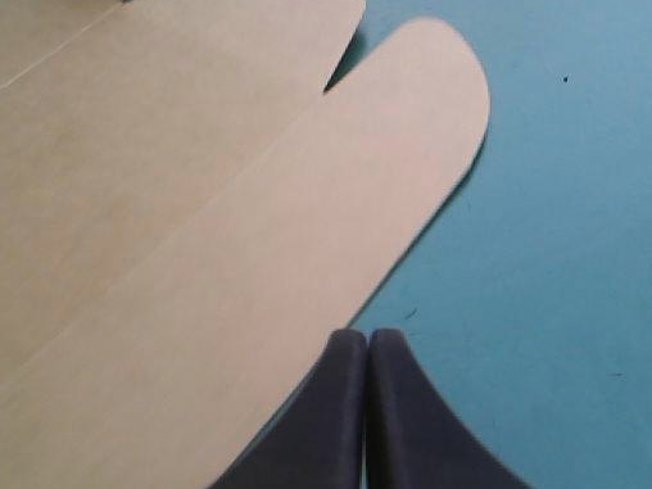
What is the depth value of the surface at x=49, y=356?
Roughly 287 millimetres from the viewpoint.

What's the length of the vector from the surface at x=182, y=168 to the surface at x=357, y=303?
130 millimetres or so.

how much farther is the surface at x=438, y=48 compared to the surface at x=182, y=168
Something like 66 millimetres.

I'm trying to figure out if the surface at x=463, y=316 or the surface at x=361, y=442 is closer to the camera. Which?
The surface at x=361, y=442, I think.

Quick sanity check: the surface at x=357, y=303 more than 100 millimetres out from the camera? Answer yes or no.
yes

